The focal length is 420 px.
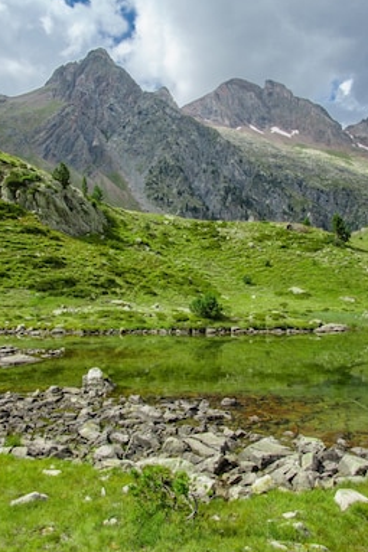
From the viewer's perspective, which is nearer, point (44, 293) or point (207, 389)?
point (207, 389)

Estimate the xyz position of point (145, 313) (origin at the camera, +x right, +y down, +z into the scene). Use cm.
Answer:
(-612, 614, 6701)

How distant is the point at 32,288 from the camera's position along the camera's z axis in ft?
244

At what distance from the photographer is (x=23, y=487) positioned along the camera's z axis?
13.1m

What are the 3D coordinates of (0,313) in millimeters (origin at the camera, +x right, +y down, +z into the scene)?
(-25951, 5514, 60420)

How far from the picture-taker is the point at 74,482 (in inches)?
542

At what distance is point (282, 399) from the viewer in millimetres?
27123

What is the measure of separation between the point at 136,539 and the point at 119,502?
222 cm

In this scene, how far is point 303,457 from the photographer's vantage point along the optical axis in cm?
1630

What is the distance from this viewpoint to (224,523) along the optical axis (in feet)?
36.2

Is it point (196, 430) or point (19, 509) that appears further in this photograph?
point (196, 430)

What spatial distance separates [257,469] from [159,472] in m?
5.41

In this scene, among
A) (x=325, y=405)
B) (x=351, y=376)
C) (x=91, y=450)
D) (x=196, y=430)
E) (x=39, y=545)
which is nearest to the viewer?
(x=39, y=545)

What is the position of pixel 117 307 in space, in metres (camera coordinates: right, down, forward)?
(-10.91, 5.46, 70.02)

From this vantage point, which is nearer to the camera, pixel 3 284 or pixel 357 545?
pixel 357 545

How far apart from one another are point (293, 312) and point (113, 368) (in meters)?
46.6

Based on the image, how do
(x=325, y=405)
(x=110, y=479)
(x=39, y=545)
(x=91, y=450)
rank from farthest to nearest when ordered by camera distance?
(x=325, y=405) > (x=91, y=450) > (x=110, y=479) > (x=39, y=545)

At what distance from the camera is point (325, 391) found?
95.5 feet

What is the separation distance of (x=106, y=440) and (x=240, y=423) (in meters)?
7.58

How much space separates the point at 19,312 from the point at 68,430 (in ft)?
149

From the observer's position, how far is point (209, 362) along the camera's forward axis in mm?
39413

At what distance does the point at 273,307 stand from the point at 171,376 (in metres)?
48.1

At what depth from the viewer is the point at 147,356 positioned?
4172 cm
